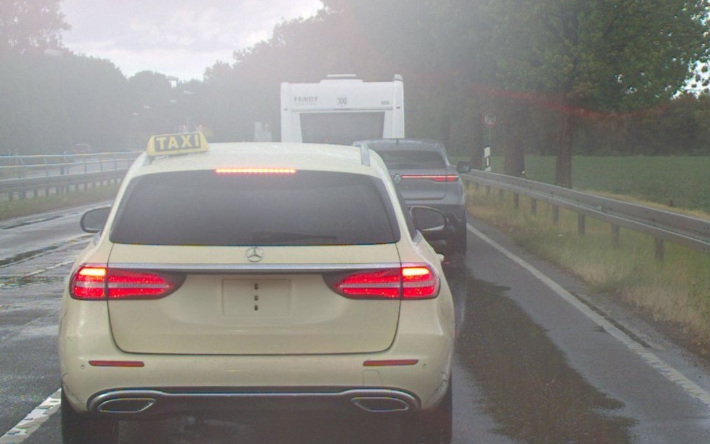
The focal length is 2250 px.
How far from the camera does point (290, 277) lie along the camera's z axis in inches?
377

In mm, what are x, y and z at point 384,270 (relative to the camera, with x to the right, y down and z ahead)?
(125, 208, 9709)

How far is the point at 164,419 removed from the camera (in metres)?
9.62

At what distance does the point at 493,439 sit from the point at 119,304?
8.35 ft

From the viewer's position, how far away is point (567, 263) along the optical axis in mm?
26448

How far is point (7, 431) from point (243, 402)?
2558 millimetres

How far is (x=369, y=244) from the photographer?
9.70 m

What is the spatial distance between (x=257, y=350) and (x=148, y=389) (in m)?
0.49

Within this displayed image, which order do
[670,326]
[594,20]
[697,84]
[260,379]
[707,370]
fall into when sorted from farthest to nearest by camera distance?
[697,84] > [594,20] > [670,326] > [707,370] > [260,379]

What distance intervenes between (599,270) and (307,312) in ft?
48.7

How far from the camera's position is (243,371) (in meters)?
9.62

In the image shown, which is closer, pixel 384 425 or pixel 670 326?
pixel 384 425

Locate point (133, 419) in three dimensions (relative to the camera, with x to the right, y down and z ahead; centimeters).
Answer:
(-94, 83, 962)

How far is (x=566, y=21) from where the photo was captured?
66.5 meters

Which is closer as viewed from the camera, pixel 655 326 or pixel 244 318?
pixel 244 318

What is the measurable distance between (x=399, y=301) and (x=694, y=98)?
176 feet

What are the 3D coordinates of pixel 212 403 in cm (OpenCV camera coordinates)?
(-61, 76, 960)

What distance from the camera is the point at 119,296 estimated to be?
9705mm

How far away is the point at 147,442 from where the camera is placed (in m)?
9.60

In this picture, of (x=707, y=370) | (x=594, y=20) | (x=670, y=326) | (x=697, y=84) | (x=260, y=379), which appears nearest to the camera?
(x=260, y=379)

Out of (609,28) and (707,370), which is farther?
(609,28)

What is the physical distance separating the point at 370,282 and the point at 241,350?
24.5 inches

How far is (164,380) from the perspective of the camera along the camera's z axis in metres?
9.62
